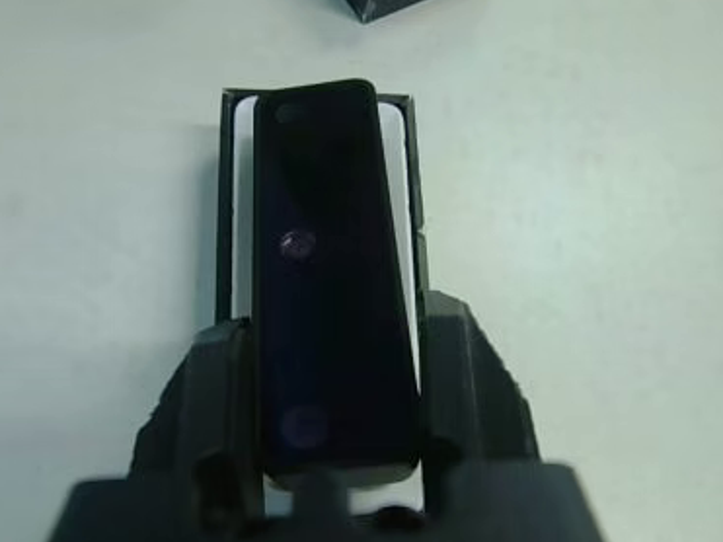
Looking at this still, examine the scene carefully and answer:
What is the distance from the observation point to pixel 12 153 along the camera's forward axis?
15.5cm

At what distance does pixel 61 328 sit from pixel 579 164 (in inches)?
5.95

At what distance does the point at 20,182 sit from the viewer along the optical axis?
153 mm

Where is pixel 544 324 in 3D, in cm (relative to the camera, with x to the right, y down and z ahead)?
(5.0, 1.5, 15.8)

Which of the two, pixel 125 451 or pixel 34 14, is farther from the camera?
pixel 34 14

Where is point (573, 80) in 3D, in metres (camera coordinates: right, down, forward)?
(0.066, -0.058, 0.191)

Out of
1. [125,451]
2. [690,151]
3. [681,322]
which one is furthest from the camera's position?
[690,151]

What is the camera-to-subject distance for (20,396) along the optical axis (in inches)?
5.18

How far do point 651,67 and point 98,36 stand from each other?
0.170m

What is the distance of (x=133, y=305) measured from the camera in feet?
0.472

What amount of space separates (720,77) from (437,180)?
4.13 inches

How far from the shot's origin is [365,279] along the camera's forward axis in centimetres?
10.9

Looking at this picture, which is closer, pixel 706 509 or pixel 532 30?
pixel 706 509

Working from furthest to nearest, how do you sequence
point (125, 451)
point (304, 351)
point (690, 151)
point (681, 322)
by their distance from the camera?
point (690, 151) → point (681, 322) → point (125, 451) → point (304, 351)

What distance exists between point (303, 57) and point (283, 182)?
73 mm

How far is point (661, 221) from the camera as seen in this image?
17.6 cm

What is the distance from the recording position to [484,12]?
0.197 metres

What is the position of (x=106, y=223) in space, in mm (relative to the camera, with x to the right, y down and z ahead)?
(-67, -12, 151)

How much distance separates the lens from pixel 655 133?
0.188 meters

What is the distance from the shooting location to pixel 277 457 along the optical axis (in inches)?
3.64

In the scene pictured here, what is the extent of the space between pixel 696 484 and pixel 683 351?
0.035 meters

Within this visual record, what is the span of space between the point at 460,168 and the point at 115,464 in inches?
4.81

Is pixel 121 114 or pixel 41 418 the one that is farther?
pixel 121 114
